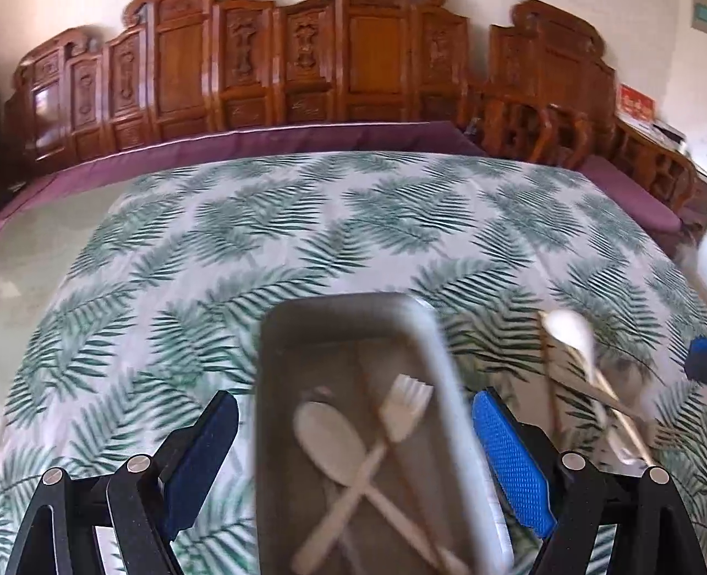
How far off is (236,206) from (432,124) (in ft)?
3.081

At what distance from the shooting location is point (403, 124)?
3.563 ft

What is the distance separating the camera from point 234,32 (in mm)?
902

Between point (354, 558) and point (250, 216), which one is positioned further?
point (250, 216)

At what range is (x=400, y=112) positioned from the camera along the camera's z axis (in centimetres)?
111.5

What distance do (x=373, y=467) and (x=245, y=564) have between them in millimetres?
108

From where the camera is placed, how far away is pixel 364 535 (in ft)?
0.546

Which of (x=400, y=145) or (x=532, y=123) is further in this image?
(x=400, y=145)

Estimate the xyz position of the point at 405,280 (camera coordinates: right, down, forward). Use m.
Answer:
(0.052, -0.007, 0.337)

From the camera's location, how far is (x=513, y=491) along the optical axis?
7.4cm

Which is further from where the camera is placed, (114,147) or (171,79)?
(114,147)

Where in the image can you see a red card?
(636,102)

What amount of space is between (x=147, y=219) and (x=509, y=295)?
19.06 inches

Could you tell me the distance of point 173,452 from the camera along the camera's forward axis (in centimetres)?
7.5

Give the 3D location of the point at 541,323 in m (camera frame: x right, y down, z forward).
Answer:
(0.187, 0.034, 0.298)

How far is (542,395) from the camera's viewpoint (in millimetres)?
241

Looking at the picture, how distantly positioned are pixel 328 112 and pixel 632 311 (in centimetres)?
110.8

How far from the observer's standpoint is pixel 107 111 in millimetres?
949
